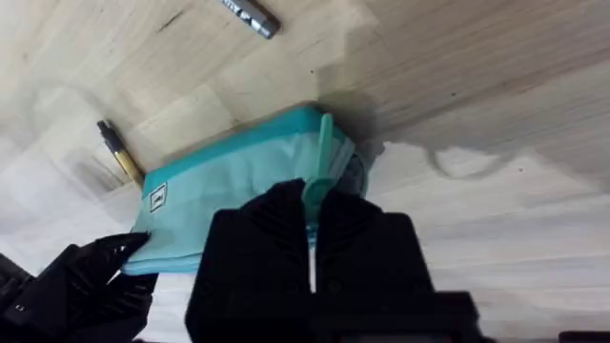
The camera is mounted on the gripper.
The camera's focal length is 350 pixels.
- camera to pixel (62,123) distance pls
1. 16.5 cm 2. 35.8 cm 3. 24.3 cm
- 2
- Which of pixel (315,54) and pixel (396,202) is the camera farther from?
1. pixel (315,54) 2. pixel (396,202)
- 2
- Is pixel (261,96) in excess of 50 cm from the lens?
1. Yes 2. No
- 2
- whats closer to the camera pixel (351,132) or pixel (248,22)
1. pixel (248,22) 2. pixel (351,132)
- 1
